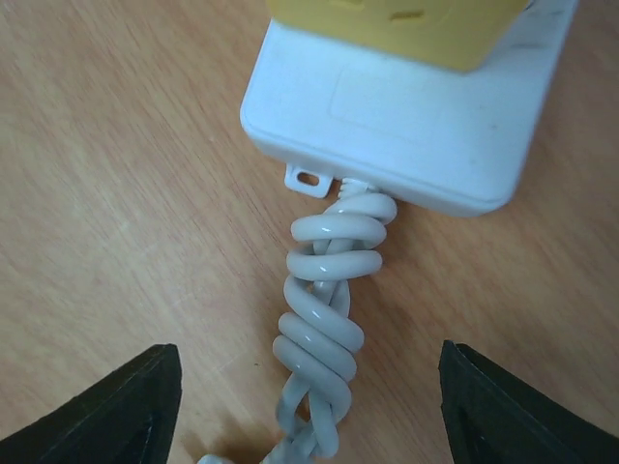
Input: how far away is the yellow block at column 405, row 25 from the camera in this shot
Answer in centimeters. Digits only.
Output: 8.6
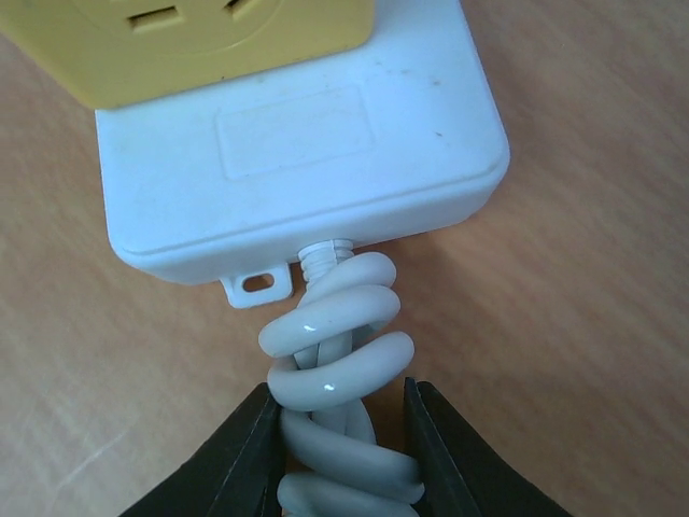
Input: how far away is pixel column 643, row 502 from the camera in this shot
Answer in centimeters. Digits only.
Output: 9.2
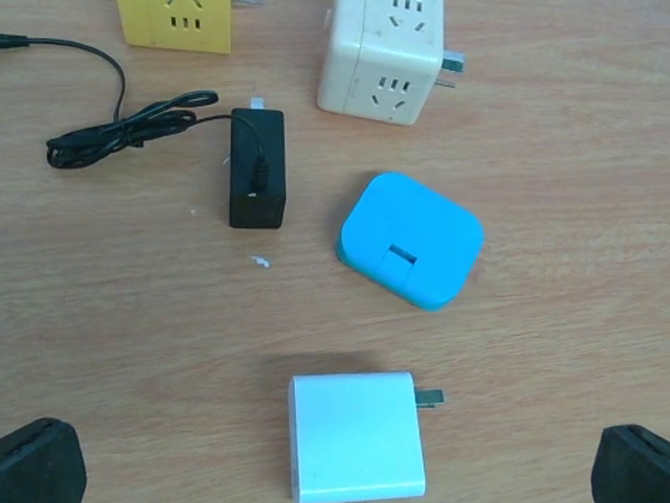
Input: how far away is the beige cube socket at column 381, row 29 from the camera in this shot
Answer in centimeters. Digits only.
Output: 27.5
